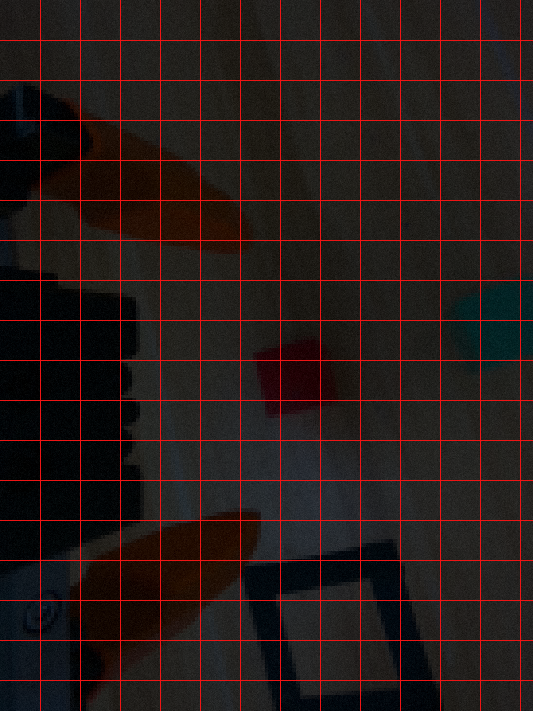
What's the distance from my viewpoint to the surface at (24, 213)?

Somewhere near 0.376 m.

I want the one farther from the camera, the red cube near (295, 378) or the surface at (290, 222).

The surface at (290, 222).

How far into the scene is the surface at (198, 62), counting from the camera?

Depth: 0.345 m.

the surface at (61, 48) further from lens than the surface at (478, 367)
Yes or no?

yes

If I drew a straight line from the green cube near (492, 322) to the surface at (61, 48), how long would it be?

0.425 m or so.

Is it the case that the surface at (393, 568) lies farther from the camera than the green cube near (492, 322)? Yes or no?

yes

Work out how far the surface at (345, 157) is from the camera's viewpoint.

0.303 m or so.

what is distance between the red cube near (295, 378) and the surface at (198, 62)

About 0.272 m, straight-line.

